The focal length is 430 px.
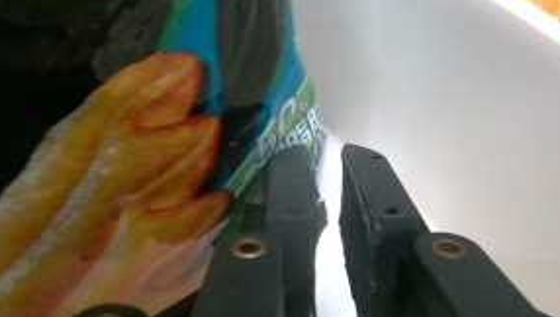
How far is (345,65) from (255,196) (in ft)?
0.232

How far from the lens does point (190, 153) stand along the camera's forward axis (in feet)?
0.230

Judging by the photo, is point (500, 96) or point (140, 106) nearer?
point (140, 106)

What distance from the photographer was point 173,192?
7.1 cm

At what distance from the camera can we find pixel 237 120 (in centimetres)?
7.7

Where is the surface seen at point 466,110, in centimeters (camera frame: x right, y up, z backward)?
(4.9, 1.3, -11.0)

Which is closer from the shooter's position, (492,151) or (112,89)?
(112,89)

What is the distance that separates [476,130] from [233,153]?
0.224 feet

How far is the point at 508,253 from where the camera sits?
0.117 metres

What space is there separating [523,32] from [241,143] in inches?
2.51

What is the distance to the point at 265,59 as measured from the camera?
78mm

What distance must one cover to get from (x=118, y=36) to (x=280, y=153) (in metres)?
0.041

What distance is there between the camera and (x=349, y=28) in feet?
0.411

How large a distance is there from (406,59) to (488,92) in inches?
0.94

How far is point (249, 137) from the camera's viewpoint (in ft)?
0.272

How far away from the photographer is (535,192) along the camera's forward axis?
4.22 inches

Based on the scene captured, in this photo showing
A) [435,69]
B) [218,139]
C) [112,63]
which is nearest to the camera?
[112,63]

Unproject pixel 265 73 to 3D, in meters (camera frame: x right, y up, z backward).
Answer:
(-0.003, 0.016, -0.079)

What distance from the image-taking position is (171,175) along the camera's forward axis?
0.069m

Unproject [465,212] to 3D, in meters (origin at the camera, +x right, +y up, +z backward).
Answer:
(0.057, -0.017, -0.131)

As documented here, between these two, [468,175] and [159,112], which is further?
[468,175]

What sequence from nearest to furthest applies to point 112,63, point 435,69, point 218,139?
point 112,63, point 218,139, point 435,69

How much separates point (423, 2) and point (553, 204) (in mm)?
60
